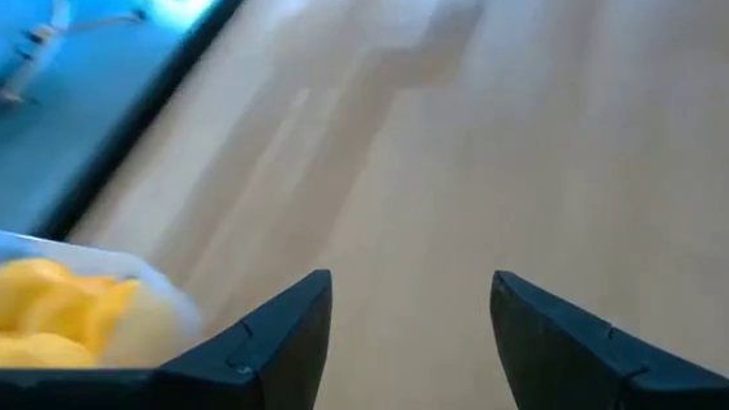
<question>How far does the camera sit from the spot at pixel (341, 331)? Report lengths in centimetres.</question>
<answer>25.7 cm</answer>
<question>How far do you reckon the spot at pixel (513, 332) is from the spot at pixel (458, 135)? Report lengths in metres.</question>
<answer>0.242 m</answer>
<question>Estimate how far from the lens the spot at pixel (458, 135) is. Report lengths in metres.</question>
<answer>0.315 m</answer>
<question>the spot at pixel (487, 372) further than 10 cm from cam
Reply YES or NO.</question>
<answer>YES</answer>
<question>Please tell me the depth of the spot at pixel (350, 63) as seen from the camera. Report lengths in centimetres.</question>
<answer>39.6 cm</answer>
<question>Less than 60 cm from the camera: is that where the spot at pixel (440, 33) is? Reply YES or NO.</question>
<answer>YES</answer>
